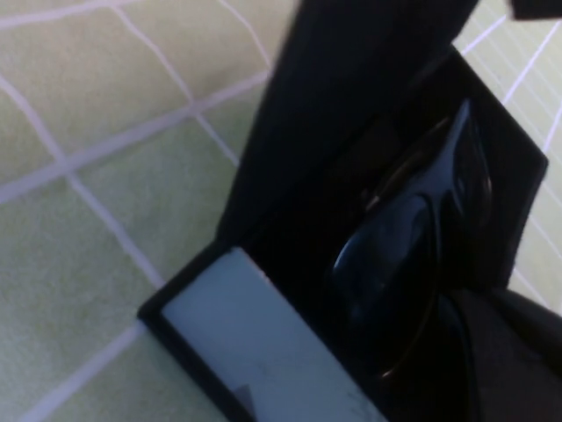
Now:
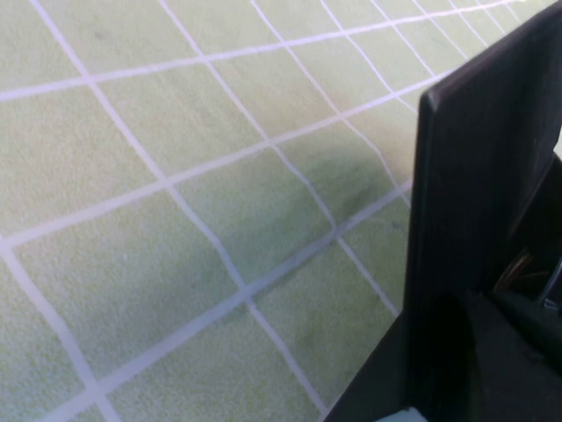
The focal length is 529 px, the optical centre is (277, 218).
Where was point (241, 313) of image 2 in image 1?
[60, 188]
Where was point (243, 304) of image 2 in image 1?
[62, 178]
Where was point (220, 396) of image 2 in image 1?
[23, 279]
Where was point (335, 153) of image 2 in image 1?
[195, 22]
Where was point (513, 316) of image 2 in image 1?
on the gripper
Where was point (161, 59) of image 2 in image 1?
out of view
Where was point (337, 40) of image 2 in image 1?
out of view
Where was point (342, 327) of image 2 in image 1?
[196, 208]
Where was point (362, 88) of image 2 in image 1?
out of view
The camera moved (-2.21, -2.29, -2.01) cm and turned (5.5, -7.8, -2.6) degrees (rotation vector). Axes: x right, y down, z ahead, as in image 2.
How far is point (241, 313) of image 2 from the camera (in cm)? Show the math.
Match in image 1: (60, 188)
Lens distortion: small
Corrected for the turn = (60, 188) rotated by (-5.5, 7.8, 2.6) degrees = (141, 231)
Disparity in x = 141 - 241 = -100 px
Pixels from centre = 141 - 277 = -136 px
Depth = (focal length * move right - pixels from centre * move ahead) / disparity = (529 * (-2.21) - (-136) * (-2.01)) / (-100) = (-1169.09 - 273.36) / (-100) = -1442.45 / (-100) = 14.4 cm
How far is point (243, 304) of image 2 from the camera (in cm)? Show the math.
Match in image 1: (62, 178)
Lens distortion: small
Corrected for the turn = (62, 178) rotated by (-5.5, 7.8, 2.6) degrees = (143, 222)
Disparity in x = 143 - 243 = -100 px
Pixels from centre = 143 - 277 = -134 px
Depth = (focal length * move right - pixels from centre * move ahead) / disparity = (529 * (-2.21) - (-134) * (-2.01)) / (-100) = (-1169.09 - 269.34) / (-100) = -1438.43 / (-100) = 14.4 cm
